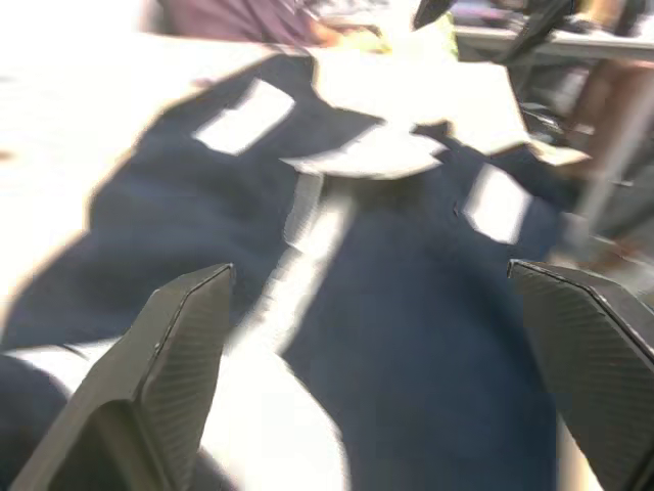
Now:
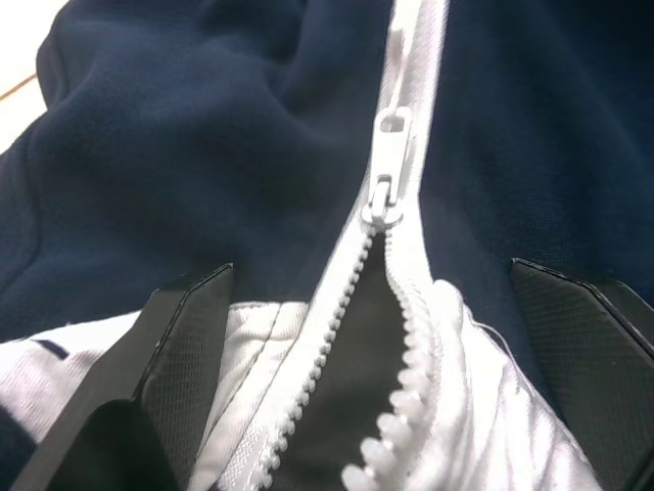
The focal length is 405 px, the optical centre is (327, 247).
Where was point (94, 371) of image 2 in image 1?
on the gripper
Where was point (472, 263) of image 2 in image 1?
[313, 337]
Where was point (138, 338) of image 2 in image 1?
on the gripper
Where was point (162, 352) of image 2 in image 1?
on the gripper
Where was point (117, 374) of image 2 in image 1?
on the gripper
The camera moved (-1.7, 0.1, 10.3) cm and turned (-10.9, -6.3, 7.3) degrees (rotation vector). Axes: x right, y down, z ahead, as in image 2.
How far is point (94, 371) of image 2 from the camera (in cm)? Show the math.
Same point in image 1: it moves with the camera, so can't triangulate
Depth by eye: about 6.0 cm
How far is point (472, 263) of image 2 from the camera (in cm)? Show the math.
Same point in image 1: (313, 337)
Lens distortion: small
Corrected for the turn = (313, 337) rotated by (10.9, 6.3, -7.3) degrees = (364, 257)
Shift in x = 364 - 472 = -108 px
Pixels from centre = 364 - 327 = 37 px
Depth = (focal length * move right - pixels from centre * move ahead) / shift = (405 * (-1.7) - 37 * 10.3) / (-108) = (-688.5 - 381.1) / (-108) = -1069.6 / (-108) = 9.9 cm
